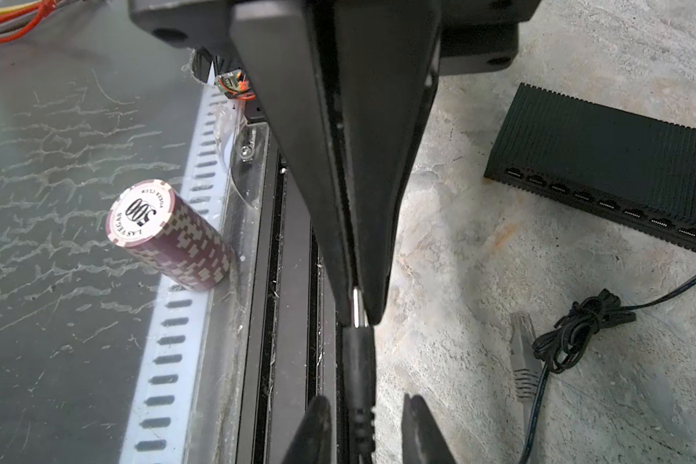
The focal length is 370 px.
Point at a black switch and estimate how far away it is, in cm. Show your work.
Position in the image: (620, 177)
Endpoints: (611, 221), (638, 115)
Span in pixels = √((638 − 611)² + (221 − 115)²) = 109 px
Real span ≈ 6.9 cm
Distance from the camera = focal length × real span / span in pixels = 370 × 6.9 / 109 = 23.4 cm
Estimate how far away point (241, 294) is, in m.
0.246
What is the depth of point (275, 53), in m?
0.079
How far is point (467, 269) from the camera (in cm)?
23.7
